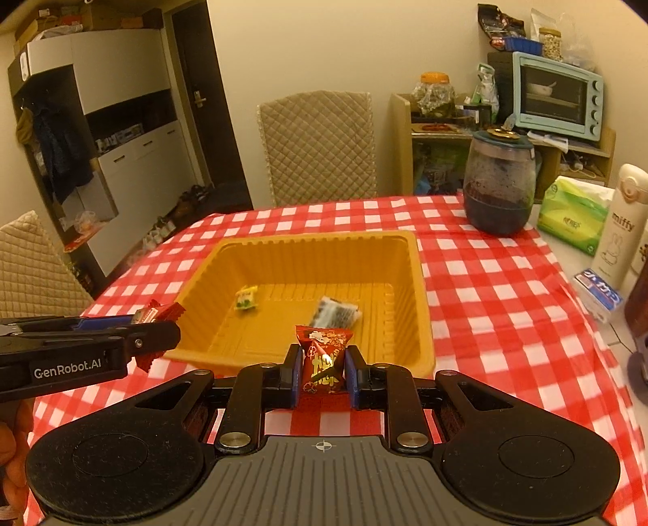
### what is distance of the surface at (274, 377) to the camera
In mm, please.
About 96 mm from the camera.

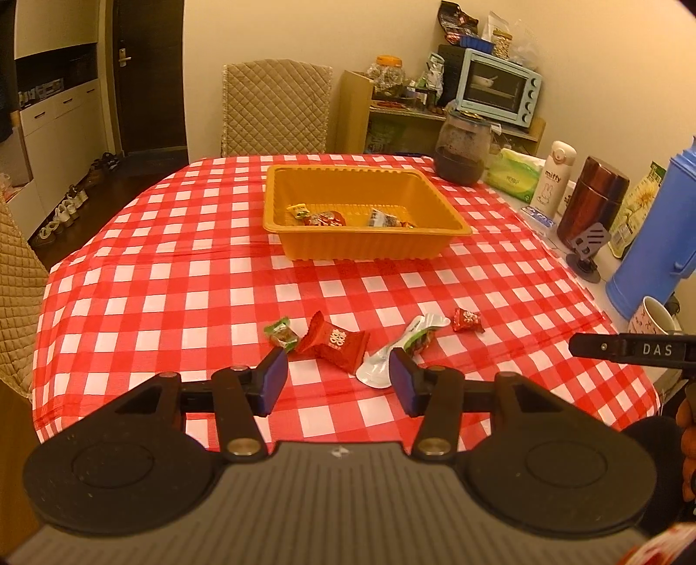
### what is distance of the surface at (200, 373) to the camera
In mm, please.
About 286 mm from the camera.

